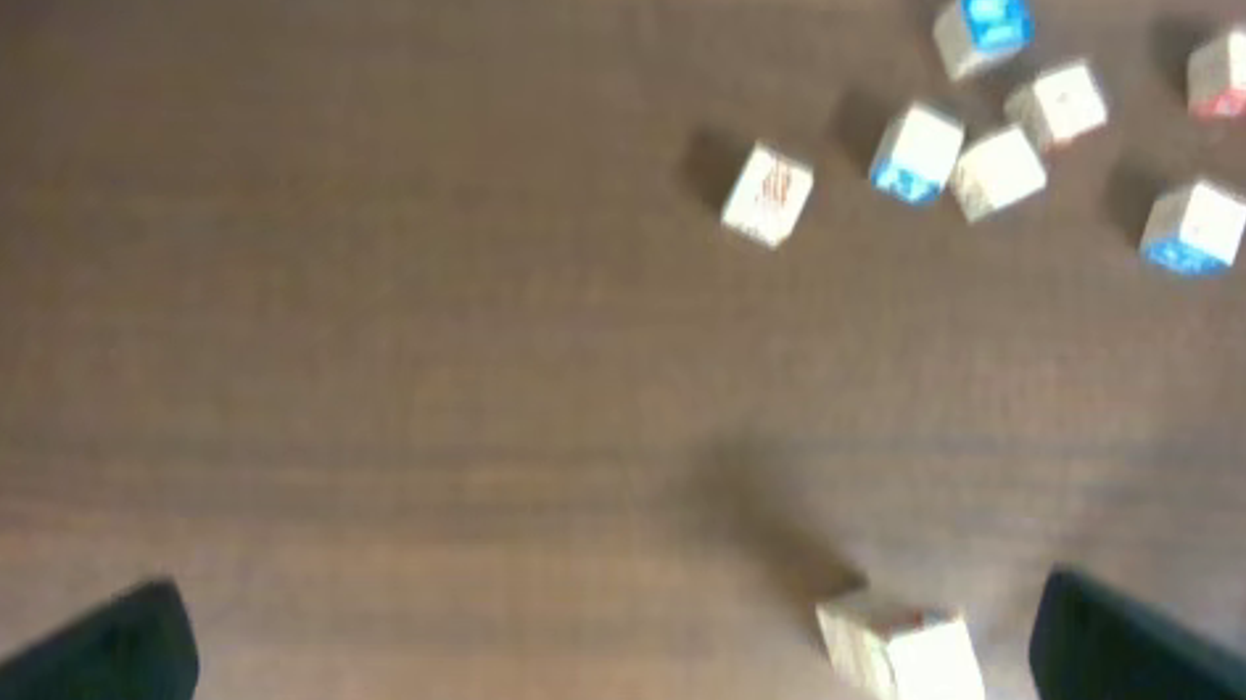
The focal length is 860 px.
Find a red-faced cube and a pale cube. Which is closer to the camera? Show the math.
Red-faced cube: at (1236, 67), depth ~ 42.7 cm
Pale cube: at (901, 656), depth ~ 31.1 cm
Depths: 31.1 < 42.7
Answer: pale cube
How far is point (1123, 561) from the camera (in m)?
0.413
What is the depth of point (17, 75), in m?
0.410
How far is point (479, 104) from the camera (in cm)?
42.6
